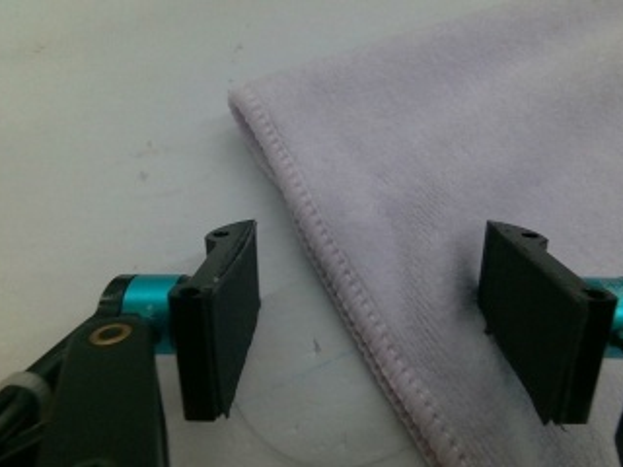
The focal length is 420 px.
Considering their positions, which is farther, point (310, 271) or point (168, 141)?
point (168, 141)

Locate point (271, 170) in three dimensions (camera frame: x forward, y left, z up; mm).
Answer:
(122, 11, 18)

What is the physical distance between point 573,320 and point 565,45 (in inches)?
4.57

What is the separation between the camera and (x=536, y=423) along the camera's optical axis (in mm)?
80

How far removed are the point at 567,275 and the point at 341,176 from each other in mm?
54

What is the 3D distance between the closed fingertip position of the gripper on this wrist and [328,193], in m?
0.021

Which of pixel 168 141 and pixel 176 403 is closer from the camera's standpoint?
pixel 176 403

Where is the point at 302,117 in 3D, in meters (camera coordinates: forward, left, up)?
(0.114, 0.002, 0.031)

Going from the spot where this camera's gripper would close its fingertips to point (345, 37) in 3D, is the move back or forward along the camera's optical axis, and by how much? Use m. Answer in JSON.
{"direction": "forward", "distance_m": 0.046}

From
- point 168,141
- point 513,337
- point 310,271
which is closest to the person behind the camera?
point 513,337

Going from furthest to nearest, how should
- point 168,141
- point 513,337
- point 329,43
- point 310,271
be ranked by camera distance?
1. point 329,43
2. point 168,141
3. point 310,271
4. point 513,337

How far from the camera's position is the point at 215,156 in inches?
5.15

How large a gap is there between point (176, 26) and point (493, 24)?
11.5 centimetres

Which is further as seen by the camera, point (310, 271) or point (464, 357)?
point (310, 271)

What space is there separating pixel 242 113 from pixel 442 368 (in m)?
0.091

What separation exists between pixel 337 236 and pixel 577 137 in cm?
7.6

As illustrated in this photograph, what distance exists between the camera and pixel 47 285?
110 millimetres

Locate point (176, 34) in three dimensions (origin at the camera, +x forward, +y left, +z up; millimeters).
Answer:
(160, 51, 75)

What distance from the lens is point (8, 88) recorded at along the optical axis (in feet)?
0.476

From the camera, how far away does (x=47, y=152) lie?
0.132 m

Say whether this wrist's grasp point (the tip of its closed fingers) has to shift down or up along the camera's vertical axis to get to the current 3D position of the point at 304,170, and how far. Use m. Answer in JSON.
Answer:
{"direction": "up", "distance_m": 0.025}

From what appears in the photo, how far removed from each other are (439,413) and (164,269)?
75mm

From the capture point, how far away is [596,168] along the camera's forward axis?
112 millimetres

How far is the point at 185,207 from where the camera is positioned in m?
0.122

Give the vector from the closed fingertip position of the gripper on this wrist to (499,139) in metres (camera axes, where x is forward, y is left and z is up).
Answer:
(0.002, -0.038, 0.034)

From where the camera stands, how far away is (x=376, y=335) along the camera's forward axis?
3.91 inches

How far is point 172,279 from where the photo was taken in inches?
3.12
